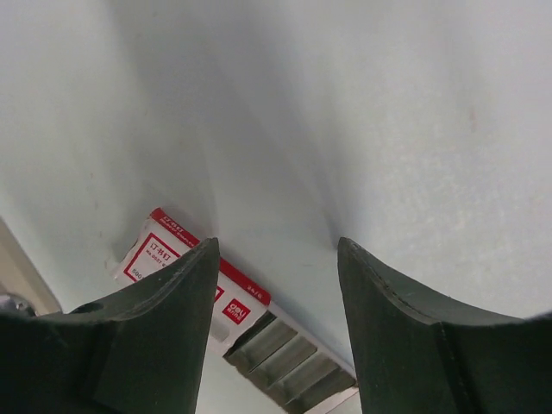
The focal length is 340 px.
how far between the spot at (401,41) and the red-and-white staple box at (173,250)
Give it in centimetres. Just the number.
13.0

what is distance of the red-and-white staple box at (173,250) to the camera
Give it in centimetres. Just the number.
15.8

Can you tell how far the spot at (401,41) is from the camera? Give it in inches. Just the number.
5.0

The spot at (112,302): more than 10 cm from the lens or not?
no

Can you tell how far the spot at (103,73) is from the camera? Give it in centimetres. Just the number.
14.6

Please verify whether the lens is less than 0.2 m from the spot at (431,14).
yes

